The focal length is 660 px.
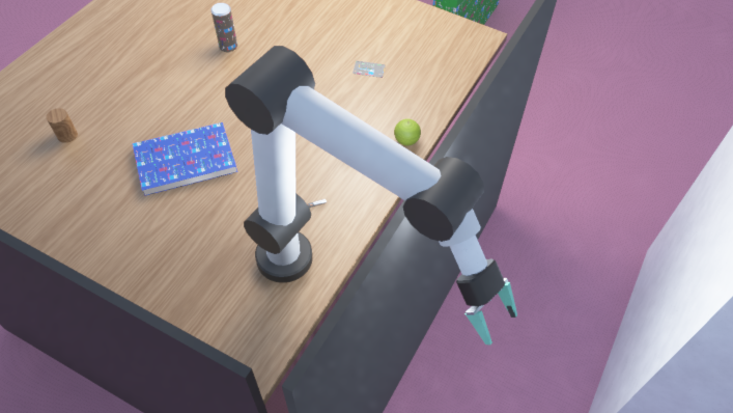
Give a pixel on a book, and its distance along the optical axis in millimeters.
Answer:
[184,159], 1648 millimeters

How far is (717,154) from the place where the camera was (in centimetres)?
195.5

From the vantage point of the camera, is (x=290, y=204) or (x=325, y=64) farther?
(x=325, y=64)

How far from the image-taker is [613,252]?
2.499 m

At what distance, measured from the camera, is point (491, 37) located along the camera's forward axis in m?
1.963

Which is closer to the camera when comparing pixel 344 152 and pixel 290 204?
pixel 344 152

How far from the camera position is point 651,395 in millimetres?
1544

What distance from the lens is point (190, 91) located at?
5.953ft

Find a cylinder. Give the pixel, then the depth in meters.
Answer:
(61, 125), 1.655 meters

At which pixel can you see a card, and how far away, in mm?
(369, 69), 1876 mm

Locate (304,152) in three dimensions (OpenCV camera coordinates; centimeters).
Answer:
(-15.9, -13.9, 169.5)

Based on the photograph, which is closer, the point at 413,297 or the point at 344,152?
the point at 344,152

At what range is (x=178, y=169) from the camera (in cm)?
162.9

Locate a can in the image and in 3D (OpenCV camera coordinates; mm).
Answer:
(224, 27), at (-389, -491, 1832)

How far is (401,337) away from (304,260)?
0.506 m

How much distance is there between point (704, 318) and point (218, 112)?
1.267 metres

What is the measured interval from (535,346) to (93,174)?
59.75 inches

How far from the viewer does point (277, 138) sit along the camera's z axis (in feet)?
3.593

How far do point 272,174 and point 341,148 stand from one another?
0.195 meters

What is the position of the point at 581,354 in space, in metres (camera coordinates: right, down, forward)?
(0.749, 0.516, 2.255)

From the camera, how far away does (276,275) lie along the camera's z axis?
144.7cm
